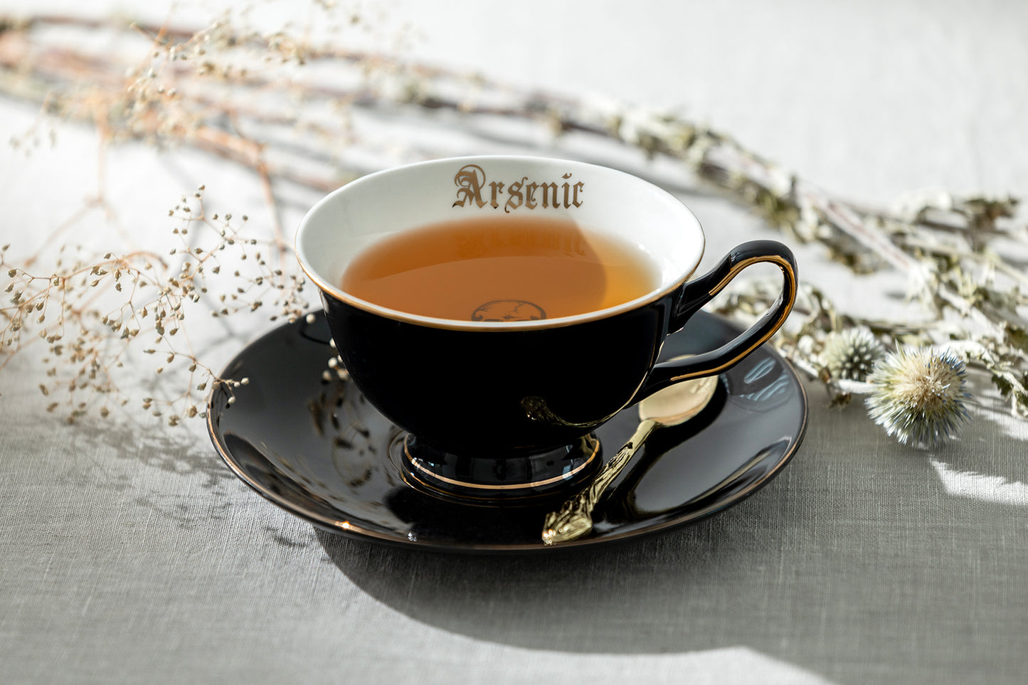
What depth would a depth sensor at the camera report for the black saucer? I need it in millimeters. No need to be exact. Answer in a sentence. I'd estimate 351 millimeters.
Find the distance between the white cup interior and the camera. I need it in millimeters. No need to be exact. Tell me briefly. 396 millimeters from the camera.
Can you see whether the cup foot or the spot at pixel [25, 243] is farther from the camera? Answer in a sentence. It's the spot at pixel [25, 243].
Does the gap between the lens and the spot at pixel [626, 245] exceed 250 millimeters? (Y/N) Y
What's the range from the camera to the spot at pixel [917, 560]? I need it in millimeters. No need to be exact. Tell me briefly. Looks like 342 millimeters.
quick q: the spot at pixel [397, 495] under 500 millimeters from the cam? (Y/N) Y
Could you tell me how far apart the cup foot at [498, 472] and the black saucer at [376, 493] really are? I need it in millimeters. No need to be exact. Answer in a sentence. It's about 30 millimeters.
